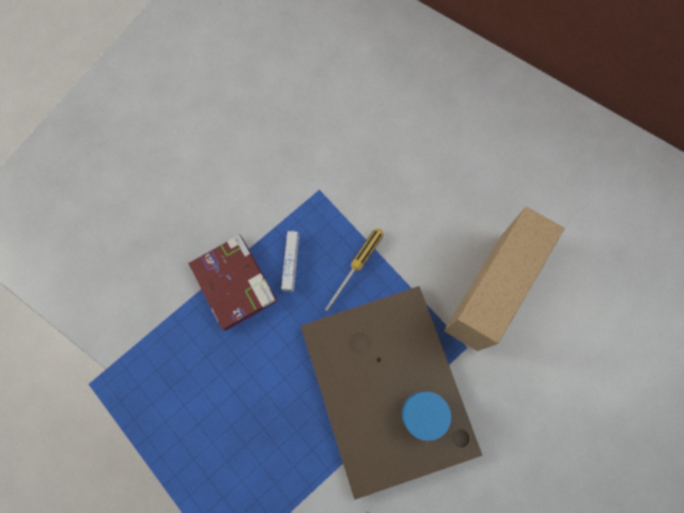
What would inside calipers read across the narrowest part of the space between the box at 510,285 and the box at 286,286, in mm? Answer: 177 mm
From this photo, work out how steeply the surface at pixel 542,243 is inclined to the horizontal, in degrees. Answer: 0°
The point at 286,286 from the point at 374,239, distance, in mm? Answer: 115 mm
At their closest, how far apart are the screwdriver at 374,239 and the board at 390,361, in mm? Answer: 7 mm
